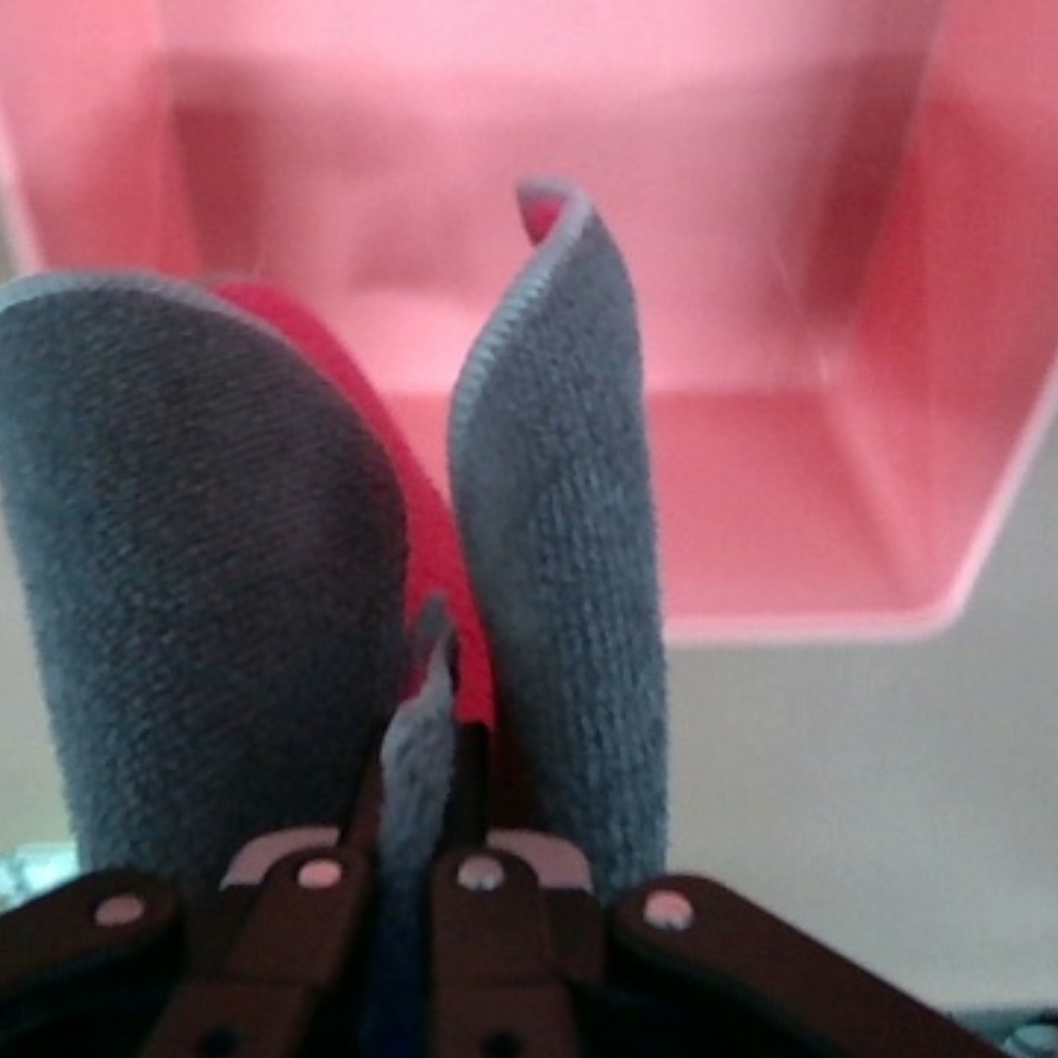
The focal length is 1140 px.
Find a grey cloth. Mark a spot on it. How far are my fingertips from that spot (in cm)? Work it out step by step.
Where the fingertips would meet: pixel (435, 789), depth ≈ 16.4 cm
Grey cloth: pixel (551, 474), depth ≈ 14.9 cm
Forward = object depth - fingertip depth = 14.9 - 16.4 = -1.5 cm
Right of the fingertips ≈ 1.6 cm
Down from the fingertips ≈ -4.7 cm
Total distance = sqrt(forward^2 + right^2 + down^2) = sqrt((-1.5)^2 + 1.6^2 + (-4.7)^2) = 5.2 cm
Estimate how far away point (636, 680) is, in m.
0.151
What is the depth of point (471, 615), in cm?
16.8
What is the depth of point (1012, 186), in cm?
29.0
